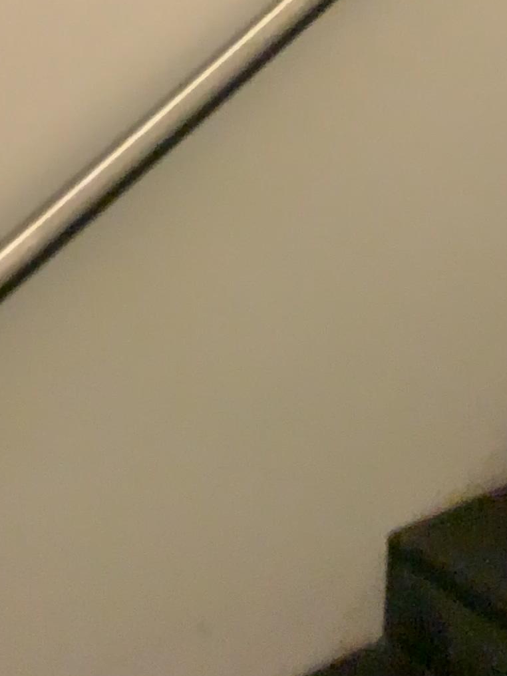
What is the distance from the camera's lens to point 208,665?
53.8 inches

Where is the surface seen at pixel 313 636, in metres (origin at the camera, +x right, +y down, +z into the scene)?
(0.08, 0.40, 1.48)

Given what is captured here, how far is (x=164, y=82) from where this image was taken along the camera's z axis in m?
1.07

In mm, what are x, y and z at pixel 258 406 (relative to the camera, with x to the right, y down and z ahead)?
(6, 80, 1281)

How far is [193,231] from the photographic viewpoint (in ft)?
3.74

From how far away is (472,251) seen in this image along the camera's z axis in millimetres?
1467

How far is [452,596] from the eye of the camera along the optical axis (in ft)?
4.73

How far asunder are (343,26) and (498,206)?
405 mm

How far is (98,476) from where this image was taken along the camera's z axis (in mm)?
1159

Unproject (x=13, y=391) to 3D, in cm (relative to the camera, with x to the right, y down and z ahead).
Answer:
(-24, 5, 106)

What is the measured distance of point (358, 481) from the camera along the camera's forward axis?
1.45 m

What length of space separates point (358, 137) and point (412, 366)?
1.13 feet

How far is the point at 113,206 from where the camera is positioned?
42.1 inches

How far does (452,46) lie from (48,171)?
22.7 inches

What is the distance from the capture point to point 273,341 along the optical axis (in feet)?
4.14
